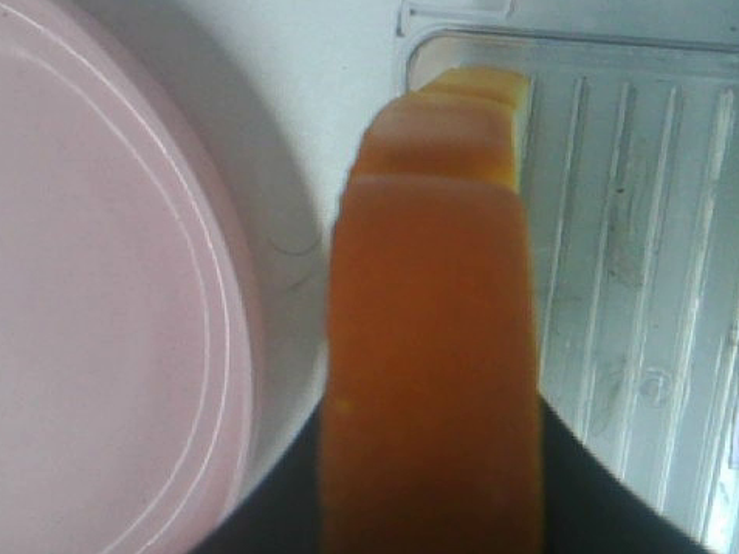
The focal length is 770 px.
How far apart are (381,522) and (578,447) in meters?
0.037

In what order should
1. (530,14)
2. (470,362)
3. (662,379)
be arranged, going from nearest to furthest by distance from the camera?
(470,362) < (530,14) < (662,379)

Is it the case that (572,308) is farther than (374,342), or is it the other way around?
(572,308)

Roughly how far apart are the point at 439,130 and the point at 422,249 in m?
0.026

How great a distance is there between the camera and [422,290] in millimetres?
70

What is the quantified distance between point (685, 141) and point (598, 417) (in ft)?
0.255

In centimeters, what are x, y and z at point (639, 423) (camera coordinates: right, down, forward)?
(7.4, 4.0, 21.2)

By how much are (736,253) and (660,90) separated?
4.6 cm

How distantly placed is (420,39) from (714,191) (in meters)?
0.084

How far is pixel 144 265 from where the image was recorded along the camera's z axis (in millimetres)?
218

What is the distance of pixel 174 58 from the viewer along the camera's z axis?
208 millimetres

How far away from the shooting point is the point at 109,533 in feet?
0.784

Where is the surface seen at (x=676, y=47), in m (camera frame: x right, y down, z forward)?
(0.075, -0.056, 0.183)

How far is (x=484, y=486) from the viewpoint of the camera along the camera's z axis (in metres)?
0.066

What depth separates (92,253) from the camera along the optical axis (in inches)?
8.62

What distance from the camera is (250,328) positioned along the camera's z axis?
203 millimetres

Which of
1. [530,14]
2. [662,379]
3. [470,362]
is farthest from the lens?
[662,379]

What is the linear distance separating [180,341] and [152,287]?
1.7 centimetres

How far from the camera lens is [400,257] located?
0.071 metres

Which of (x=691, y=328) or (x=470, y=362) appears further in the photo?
(x=691, y=328)

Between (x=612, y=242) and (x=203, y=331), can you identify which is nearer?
(x=612, y=242)

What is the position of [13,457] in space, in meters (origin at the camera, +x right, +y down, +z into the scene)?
(-0.105, 0.053, 0.241)

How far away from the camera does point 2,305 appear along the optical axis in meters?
0.226
